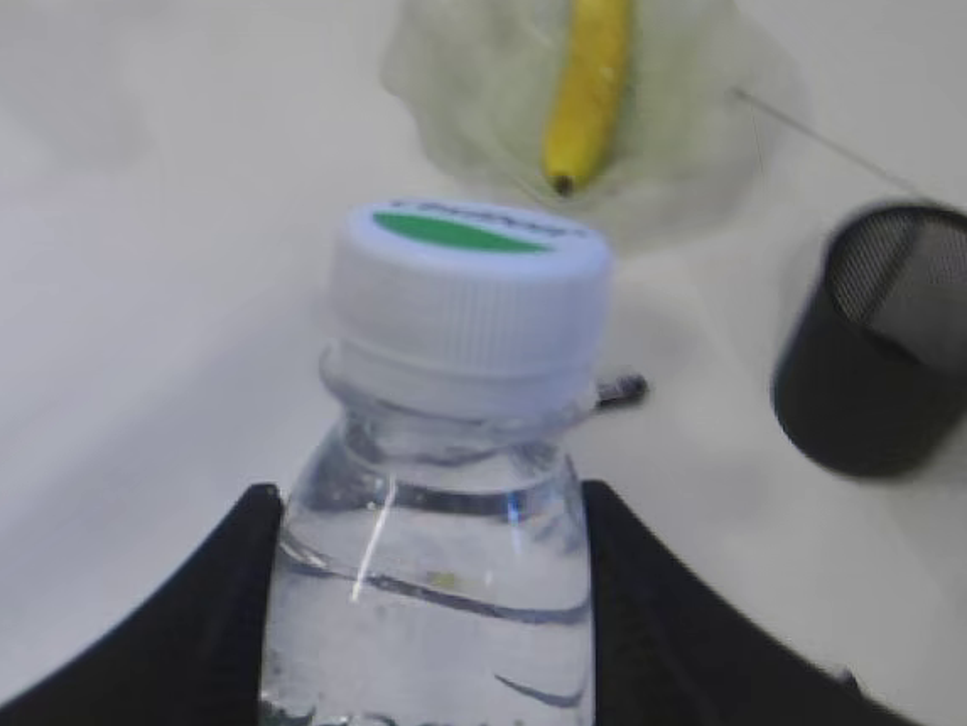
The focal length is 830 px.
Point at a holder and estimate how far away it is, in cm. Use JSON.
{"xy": [876, 367], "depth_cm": 33.8}
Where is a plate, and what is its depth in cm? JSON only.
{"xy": [444, 43], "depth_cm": 57.2}
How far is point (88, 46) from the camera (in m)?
0.632
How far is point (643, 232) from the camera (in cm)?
50.6
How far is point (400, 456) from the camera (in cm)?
10.0
